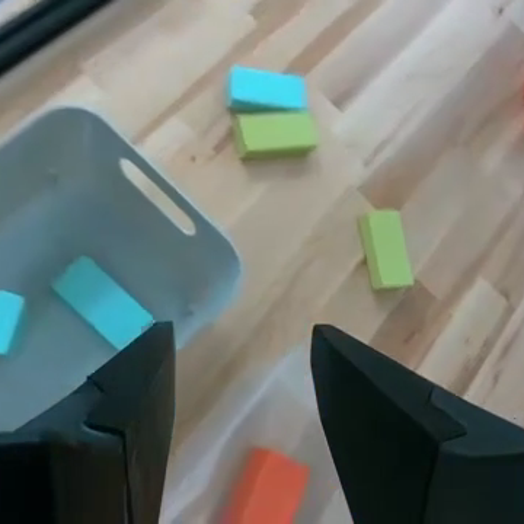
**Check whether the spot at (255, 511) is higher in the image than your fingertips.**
no

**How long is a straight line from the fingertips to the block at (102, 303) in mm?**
199

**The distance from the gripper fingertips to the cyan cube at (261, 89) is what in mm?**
297

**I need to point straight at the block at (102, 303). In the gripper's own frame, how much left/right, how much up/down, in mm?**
left: 80 / down: 66

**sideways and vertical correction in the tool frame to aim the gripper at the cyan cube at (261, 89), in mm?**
right: 25 / up: 60

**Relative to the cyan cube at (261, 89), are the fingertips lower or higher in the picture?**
lower

